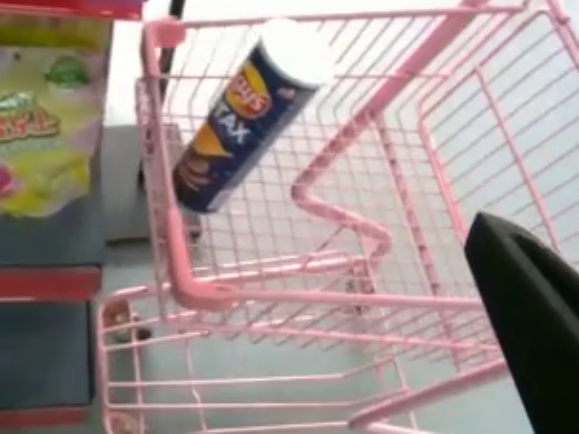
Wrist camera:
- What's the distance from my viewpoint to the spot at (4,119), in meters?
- 0.569 meters
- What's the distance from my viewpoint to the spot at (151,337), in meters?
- 1.152 meters
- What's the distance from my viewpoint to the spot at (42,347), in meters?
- 0.965 meters
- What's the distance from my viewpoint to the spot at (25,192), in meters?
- 0.632 meters
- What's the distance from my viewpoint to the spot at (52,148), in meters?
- 0.606 meters
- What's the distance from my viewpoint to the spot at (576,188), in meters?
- 1.800 meters
